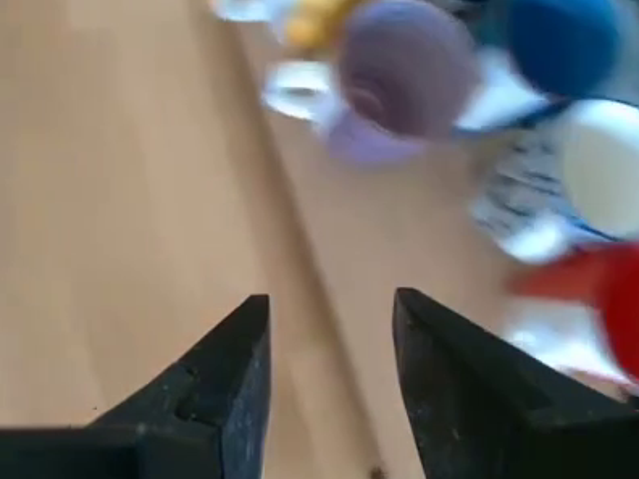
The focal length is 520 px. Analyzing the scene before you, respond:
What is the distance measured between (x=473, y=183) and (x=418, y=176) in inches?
1.75

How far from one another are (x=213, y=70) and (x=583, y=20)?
10.26 inches

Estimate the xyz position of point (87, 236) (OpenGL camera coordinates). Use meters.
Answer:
(-0.170, 0.002, -0.374)

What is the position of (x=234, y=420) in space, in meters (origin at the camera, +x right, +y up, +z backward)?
(-0.011, -0.023, -0.066)

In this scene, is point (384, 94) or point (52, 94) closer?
point (384, 94)

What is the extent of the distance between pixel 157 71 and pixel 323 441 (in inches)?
12.32

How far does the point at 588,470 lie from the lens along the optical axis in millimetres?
51

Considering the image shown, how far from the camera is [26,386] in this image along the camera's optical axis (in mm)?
351

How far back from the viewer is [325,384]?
0.406 metres

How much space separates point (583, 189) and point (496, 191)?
76 millimetres

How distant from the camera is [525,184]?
0.340 m

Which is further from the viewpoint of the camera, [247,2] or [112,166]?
[112,166]

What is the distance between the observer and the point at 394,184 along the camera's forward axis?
395 mm

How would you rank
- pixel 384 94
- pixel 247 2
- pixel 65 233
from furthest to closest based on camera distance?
pixel 65 233, pixel 247 2, pixel 384 94

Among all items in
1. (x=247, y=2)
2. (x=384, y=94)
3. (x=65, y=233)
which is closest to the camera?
(x=384, y=94)

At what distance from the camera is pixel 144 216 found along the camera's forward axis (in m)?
0.386

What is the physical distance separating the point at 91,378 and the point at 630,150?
1.246 ft

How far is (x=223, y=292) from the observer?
0.395 metres

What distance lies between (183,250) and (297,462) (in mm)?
180

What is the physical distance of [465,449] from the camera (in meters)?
0.074

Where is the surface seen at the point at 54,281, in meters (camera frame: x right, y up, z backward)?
(-0.191, -0.030, -0.364)

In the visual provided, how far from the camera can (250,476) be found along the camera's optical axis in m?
0.083
